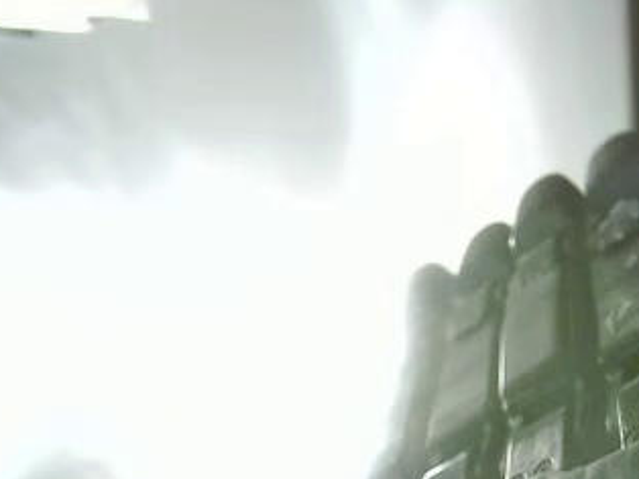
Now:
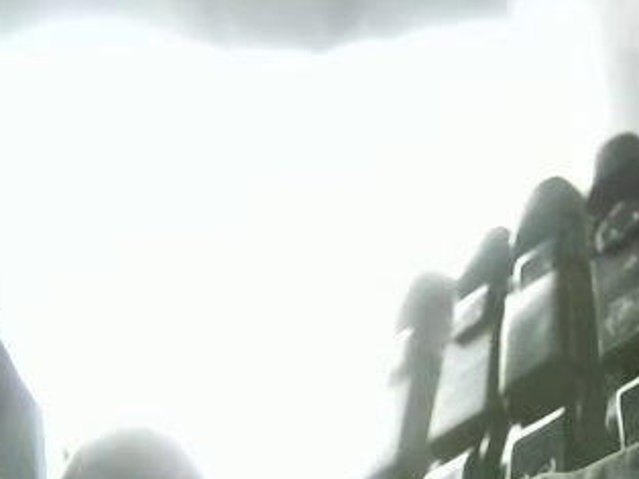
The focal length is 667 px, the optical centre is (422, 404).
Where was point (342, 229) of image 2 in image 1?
[239, 384]
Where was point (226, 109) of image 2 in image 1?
[134, 289]
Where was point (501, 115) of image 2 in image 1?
[361, 294]
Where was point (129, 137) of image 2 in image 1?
[45, 313]
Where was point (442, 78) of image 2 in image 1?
[312, 267]
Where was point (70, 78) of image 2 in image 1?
out of view
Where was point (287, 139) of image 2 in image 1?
[188, 313]
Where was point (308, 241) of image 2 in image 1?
[209, 395]
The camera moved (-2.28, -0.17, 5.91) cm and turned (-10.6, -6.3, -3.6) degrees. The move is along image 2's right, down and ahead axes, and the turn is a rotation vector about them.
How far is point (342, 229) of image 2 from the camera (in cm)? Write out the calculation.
In image 1: (239, 384)
Lens distortion: small
Corrected for the turn = (239, 384) rotated by (10.6, 6.3, 3.6) degrees = (318, 251)
Shift in x = 318 − 342 = -24 px
Pixels from centre = 318 − 422 = -104 px
Depth = (focal length × move right − pixels from centre × move ahead) ÷ shift = (667 × (-2.28) − (-104) × 5.91) ÷ (-24) = (-1520.76 − (-614.64)) ÷ (-24) = -906.12 ÷ (-24) = 37.8 cm
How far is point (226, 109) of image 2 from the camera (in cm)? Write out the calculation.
In image 1: (134, 289)
Lens distortion: small
Corrected for the turn = (134, 289) rotated by (10.6, 6.3, 3.6) degrees = (217, 148)
Shift in y = 148 − 109 = 39 px
Pixels from centre = 148 − 404 = -256 px
Depth = (focal length × move down − pixels from centre × move ahead) ÷ shift = (667 × (-0.17) − (-256) × 5.91) ÷ 39 = (-113.39 − (-1512.96)) ÷ 39 = 1399.57 ÷ 39 = 35.9 cm
